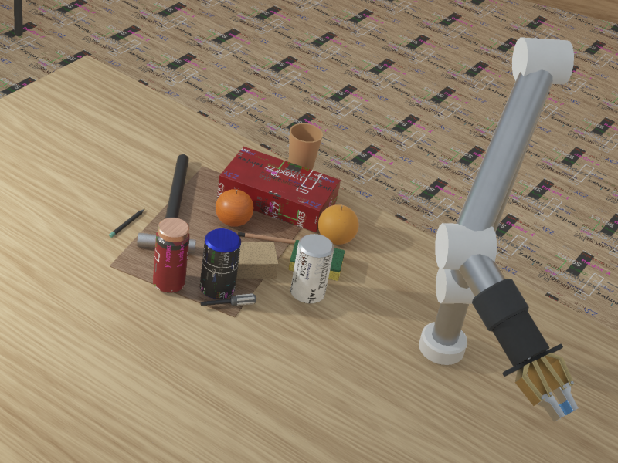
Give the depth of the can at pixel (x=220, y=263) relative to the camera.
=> 2.10 metres
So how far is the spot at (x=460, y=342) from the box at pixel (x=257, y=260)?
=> 0.41 metres
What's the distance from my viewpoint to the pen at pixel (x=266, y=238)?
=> 2.31 metres
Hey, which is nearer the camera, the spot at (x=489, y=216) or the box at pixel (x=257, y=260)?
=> the spot at (x=489, y=216)
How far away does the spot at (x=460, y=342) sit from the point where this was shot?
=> 2.11 metres
